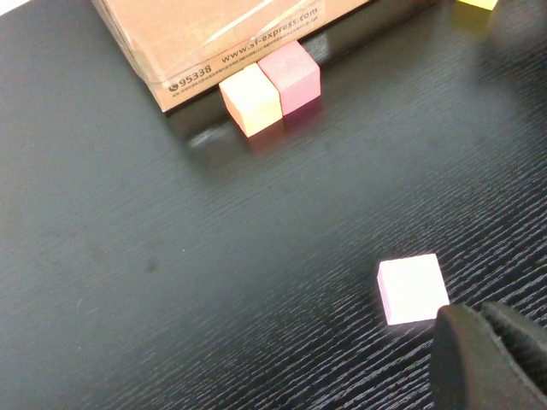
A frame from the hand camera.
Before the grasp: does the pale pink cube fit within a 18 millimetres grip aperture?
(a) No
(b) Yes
a
